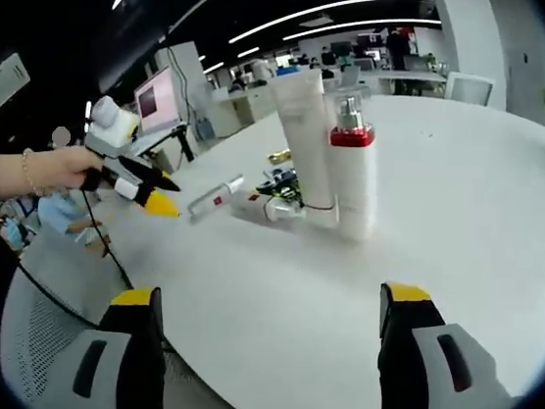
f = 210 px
Q1. Need to know the nearer one: pixel (400, 62) or the monitor at (161, 98).
A1. monitor at (161, 98)

Q2. Which is farther out, the tall white tube at (303, 142) or pixel (161, 254)?
A2. pixel (161, 254)

Q3. The red collar at (352, 137) is how far from the camera? (Unit: millimeters) Just the number.
A3. 160

Q4. Which would the camera see as farther away: pixel (214, 296) or pixel (393, 313)?
A4. pixel (214, 296)

Q5. How far is pixel (218, 127) from where the picture was taken? (Unit: millimeters) Just the number.
A5. 3578

